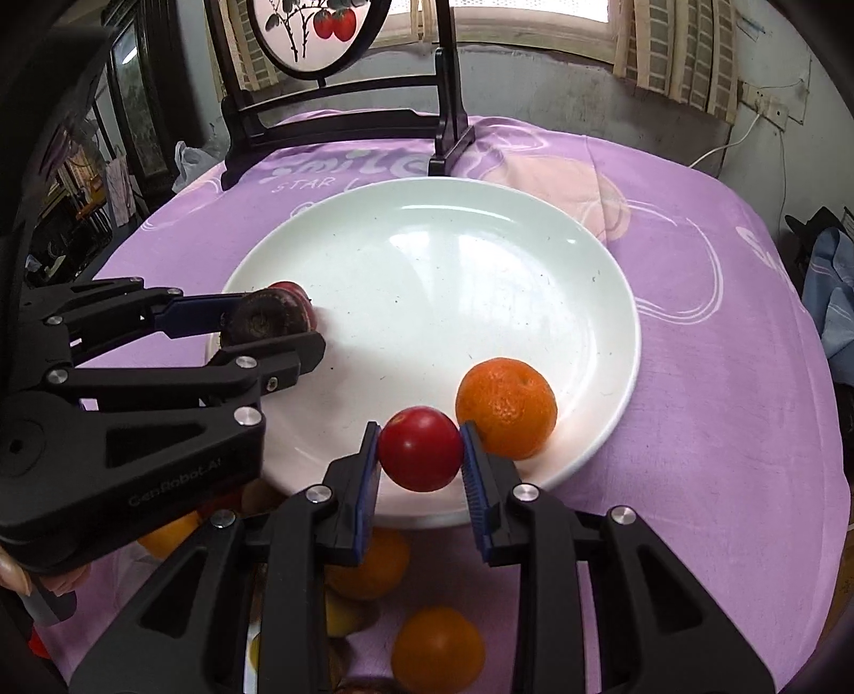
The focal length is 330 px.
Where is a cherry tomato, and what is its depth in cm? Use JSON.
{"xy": [419, 447], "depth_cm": 9.8}
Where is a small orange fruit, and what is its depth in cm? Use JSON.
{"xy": [380, 572], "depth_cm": 9.9}
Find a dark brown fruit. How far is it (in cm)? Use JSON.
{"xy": [271, 312], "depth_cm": 13.2}
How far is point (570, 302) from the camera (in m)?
0.192
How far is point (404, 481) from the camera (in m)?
0.102
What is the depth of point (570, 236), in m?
0.204
